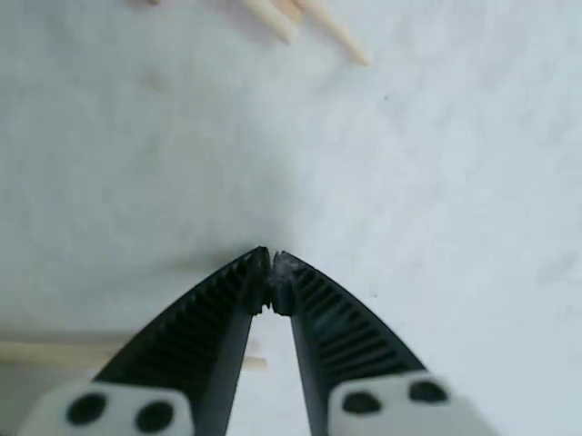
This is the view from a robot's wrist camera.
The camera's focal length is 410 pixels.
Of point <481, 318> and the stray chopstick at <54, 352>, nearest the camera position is the stray chopstick at <54, 352>.
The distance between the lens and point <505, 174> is 157 mm.
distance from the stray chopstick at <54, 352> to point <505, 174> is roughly 174 mm
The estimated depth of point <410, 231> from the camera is 156 mm.
